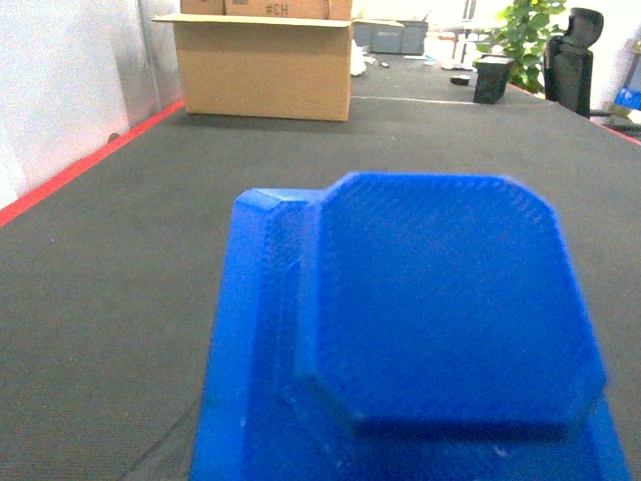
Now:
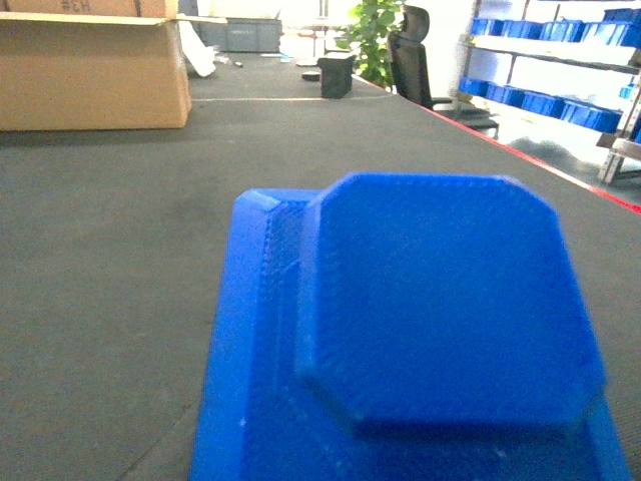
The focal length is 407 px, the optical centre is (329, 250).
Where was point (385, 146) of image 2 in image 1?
[548, 156]
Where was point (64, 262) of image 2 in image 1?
hidden
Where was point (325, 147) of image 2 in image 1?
[484, 151]
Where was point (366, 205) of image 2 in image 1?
moved
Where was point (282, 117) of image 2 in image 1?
[437, 119]
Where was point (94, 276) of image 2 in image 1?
hidden
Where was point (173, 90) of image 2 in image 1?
[344, 87]
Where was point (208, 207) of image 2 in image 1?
hidden
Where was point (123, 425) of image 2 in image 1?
hidden
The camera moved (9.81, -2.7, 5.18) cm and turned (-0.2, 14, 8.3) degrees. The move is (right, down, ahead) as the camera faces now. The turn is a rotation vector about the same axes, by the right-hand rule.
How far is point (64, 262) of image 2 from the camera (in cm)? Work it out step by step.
Same point in image 1: hidden, so can't triangulate
Estimated depth ≈ 50.0 cm
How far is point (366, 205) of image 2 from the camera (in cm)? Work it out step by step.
Same point in image 1: it moved, so can't triangulate
Estimated depth ≈ 7.0 cm
